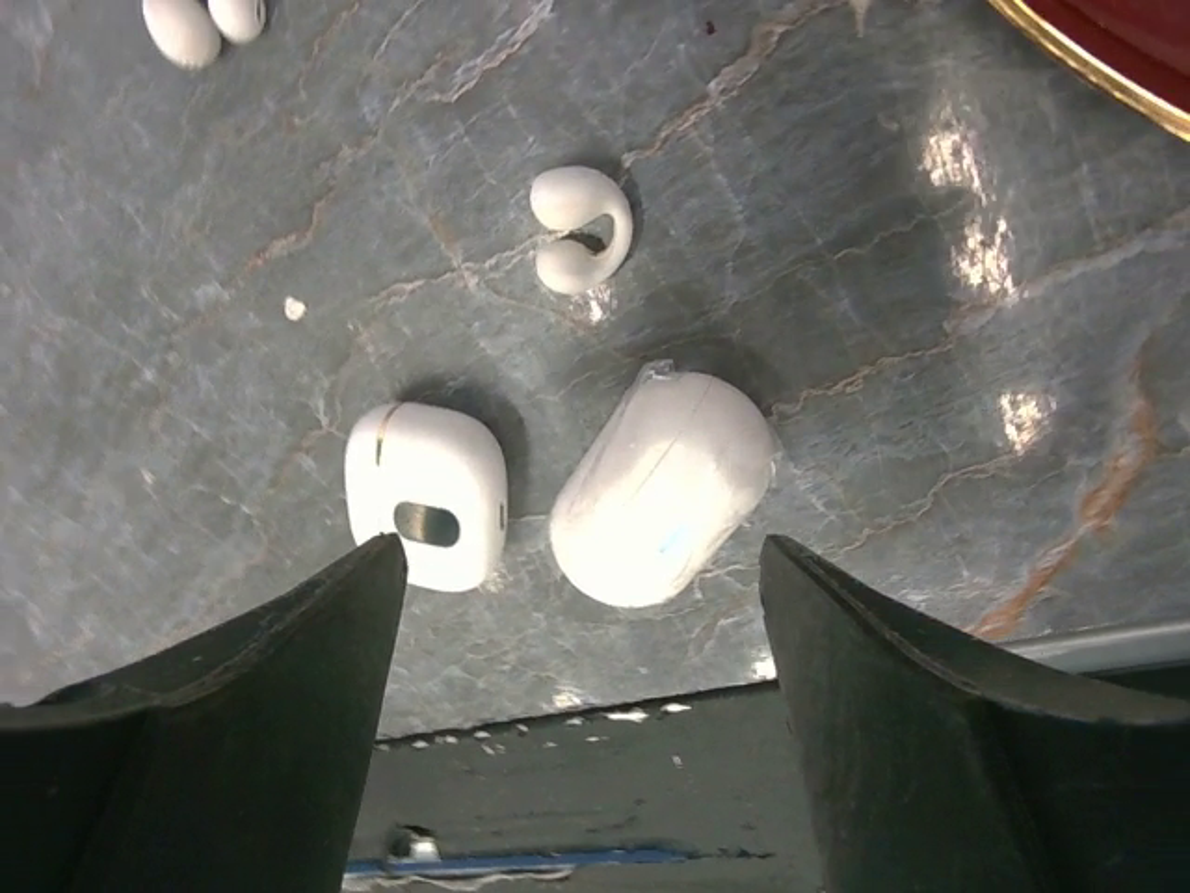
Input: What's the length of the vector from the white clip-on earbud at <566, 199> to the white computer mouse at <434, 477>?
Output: 3.0 in
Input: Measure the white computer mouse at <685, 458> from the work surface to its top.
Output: 1.0 in
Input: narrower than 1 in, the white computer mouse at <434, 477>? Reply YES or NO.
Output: NO
